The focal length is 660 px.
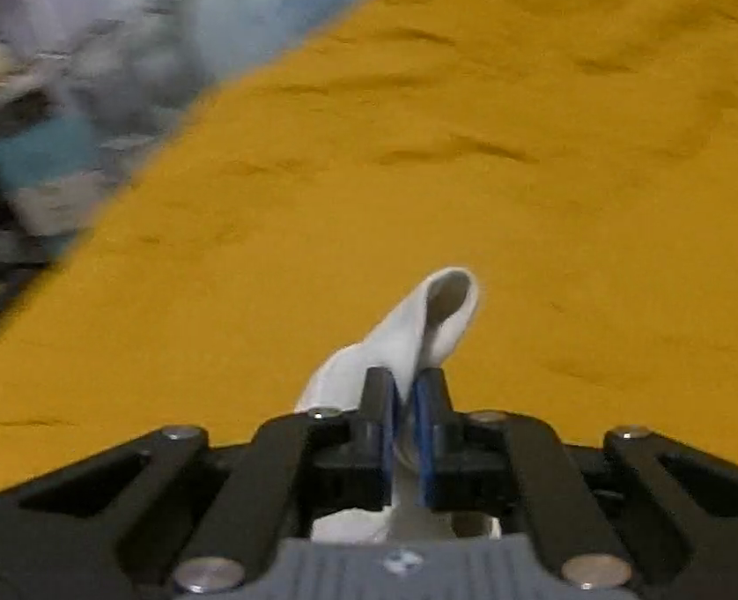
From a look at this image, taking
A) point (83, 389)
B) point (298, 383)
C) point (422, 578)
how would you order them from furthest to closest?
point (83, 389) → point (298, 383) → point (422, 578)

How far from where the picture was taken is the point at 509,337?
1.823 ft

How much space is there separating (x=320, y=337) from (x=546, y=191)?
0.302m

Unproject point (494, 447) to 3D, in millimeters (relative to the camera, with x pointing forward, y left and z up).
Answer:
(99, -19, -23)

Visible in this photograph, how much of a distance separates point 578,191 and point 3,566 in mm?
700

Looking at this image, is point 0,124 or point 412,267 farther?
point 0,124

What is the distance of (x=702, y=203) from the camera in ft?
1.917

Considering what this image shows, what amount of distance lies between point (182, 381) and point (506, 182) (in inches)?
17.19

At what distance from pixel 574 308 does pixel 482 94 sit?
1.779 ft

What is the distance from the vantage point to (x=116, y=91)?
5.715 feet

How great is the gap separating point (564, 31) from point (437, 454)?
1.061 meters

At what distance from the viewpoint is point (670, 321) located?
1.613 feet

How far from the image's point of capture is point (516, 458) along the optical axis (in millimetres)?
88

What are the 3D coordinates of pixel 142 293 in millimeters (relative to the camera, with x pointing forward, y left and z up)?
(846, 304, 4)

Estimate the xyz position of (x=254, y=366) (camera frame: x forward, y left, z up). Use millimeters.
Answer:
(651, 115, -68)

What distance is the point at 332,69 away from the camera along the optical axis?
1.125 meters

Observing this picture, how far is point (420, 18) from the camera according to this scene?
113.8 centimetres

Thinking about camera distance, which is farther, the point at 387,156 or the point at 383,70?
the point at 383,70

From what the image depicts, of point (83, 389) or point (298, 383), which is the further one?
point (83, 389)

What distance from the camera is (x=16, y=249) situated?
2.324 meters

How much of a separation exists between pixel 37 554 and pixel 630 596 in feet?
0.193

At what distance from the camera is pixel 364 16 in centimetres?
118.2

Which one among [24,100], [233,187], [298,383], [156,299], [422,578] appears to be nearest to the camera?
[422,578]
